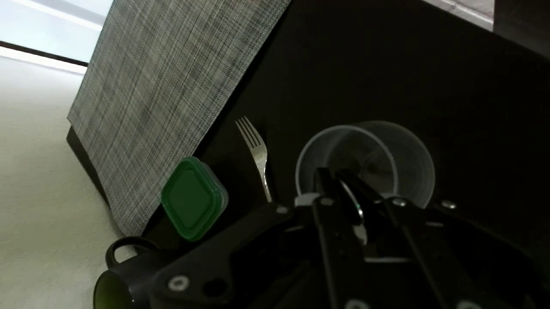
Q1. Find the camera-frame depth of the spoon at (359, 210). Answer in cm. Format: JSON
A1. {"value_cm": 13.6}

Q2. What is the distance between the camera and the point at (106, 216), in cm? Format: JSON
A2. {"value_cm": 55.3}

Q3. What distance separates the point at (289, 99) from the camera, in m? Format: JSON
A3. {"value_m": 0.358}

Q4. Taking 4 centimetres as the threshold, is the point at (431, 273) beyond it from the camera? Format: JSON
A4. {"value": true}

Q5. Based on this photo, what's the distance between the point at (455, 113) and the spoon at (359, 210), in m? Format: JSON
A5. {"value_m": 0.183}

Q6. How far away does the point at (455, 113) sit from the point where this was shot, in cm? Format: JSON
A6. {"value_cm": 26.6}

